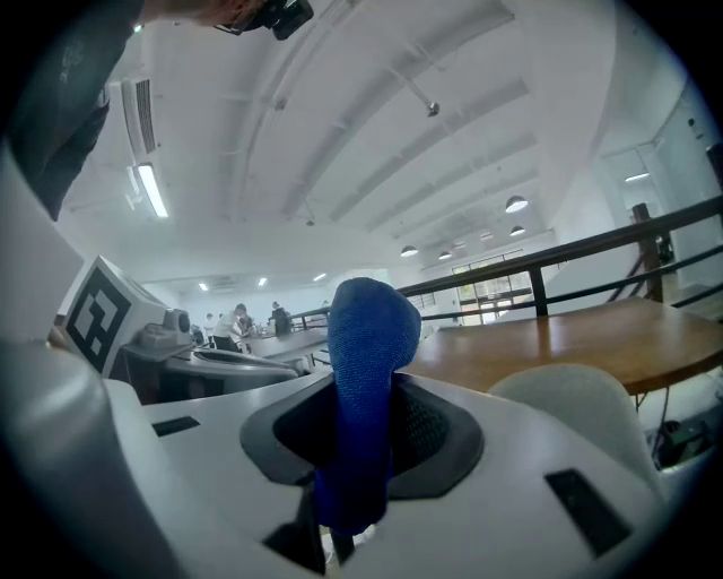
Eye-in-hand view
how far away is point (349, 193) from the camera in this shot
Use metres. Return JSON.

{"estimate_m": 3.61}

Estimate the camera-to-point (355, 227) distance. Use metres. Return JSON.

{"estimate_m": 4.91}

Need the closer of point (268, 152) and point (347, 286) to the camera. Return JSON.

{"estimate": "point (347, 286)"}

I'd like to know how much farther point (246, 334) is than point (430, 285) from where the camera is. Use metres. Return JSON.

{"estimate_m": 1.70}

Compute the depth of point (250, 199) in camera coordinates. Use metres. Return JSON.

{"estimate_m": 2.74}

